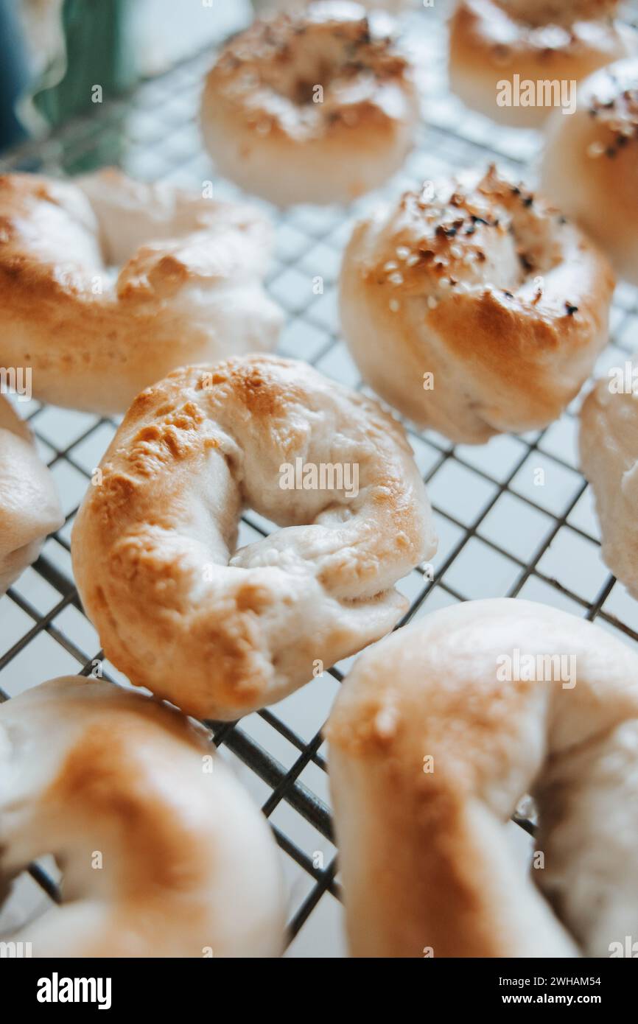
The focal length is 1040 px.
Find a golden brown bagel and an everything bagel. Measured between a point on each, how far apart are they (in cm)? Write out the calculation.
Golden brown bagel: pixel (272, 580), depth ≈ 27.3 cm
Everything bagel: pixel (475, 306), depth ≈ 31.5 cm
Difference in the image plane ≈ 10.0 cm
Depth difference = 31.5 - 27.3 = 4.2 cm
Total distance = sqrt(difference in the image plane^2 + depth difference^2) = sqrt(10.0^2 + 4.2^2) = 10.8 cm
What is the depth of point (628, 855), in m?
0.25
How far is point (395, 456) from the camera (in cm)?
30.6
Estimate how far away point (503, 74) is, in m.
0.42
